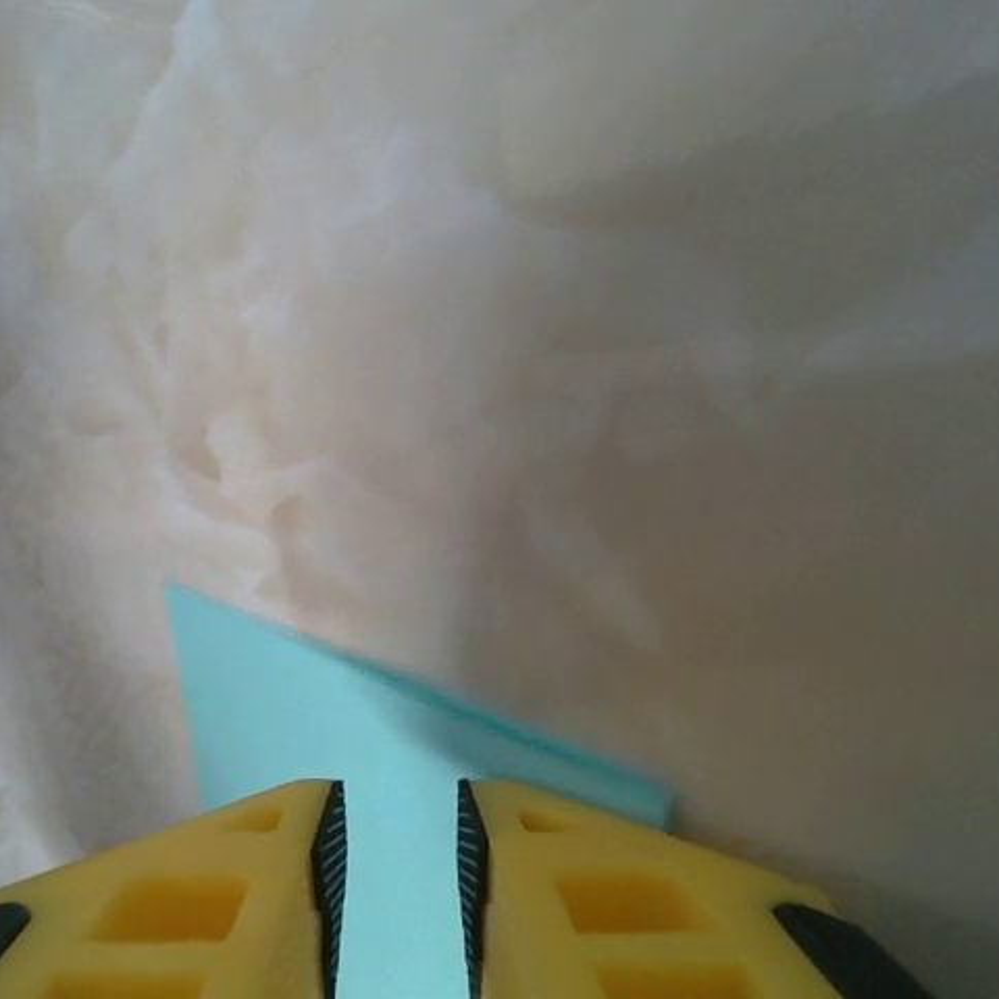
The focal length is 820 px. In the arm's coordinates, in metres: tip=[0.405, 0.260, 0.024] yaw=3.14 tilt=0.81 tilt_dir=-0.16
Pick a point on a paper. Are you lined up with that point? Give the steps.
Paper: at (323, 710)
Where the gripper would land if lowered straight down: (465, 776)
Gap right in the image ≈ -0.027 m
Gap up in the image ≈ -0.002 m
Image right, in the arm's axes = (cos(yaw), sin(yaw)) = (cos(3.14), sin(3.14)) = (-1.000, 0.002)
Image up, in the arm's axes = (-sin(yaw), cos(yaw)) = (-0.002, -1.000)
Move = gap right × image right + gap up × image up = -0.027 × (-1.000, 0.002) + (-0.002) × (-0.002, -1.000) = (0.027, 0.002) m
New position = tip + move = (0.405, 0.260) + (0.027, 0.002) = (0.432, 0.262) m
Distance to move = √(0.027² + 0.002²) = 0.027 m
Lined up (within 0.02 m)? 0.027 ≥ 0.02, so no
